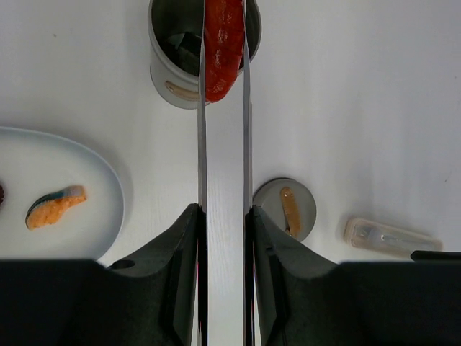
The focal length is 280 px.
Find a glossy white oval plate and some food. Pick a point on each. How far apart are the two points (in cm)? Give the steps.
Glossy white oval plate: pixel (40, 163), depth ~ 34.8 cm
Food: pixel (47, 210), depth ~ 34.7 cm
Difference in the image plane ~ 5.9 cm
Depth difference = 34.8 - 34.7 = 0.1 cm
Total distance = sqrt(difference in the image plane**2 + depth difference**2) = sqrt(5.9**2 + 0.1**2) = 5.9 cm
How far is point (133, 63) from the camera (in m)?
0.378
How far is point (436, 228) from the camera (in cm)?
53.4
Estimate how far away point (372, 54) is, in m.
0.475
